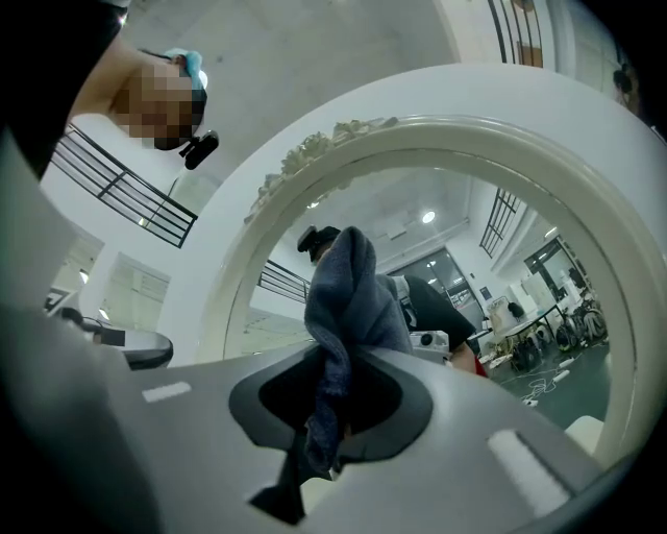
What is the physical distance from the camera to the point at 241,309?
23.9 centimetres

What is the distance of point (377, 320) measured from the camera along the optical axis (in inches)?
4.28

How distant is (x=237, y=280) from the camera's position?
0.238 metres

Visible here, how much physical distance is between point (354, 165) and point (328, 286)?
21.8 cm

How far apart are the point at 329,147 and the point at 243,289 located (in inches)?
10.72

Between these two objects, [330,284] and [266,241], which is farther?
[266,241]

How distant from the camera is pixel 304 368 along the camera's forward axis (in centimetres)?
7.8

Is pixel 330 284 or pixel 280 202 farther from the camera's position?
pixel 280 202

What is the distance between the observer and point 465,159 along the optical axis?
13.1 centimetres

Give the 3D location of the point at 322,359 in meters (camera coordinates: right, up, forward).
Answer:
(-0.009, -0.062, 0.093)

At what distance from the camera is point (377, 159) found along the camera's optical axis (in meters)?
0.207

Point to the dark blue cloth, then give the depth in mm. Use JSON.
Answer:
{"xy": [349, 302], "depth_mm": 103}

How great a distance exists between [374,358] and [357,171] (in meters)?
0.259

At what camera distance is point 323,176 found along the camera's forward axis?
0.814 ft

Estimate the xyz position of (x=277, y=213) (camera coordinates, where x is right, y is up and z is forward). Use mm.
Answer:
(-103, 88, 260)

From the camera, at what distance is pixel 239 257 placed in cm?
24.0

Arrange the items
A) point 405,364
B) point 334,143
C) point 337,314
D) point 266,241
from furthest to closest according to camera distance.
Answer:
1. point 266,241
2. point 334,143
3. point 337,314
4. point 405,364

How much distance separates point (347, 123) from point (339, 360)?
297 mm
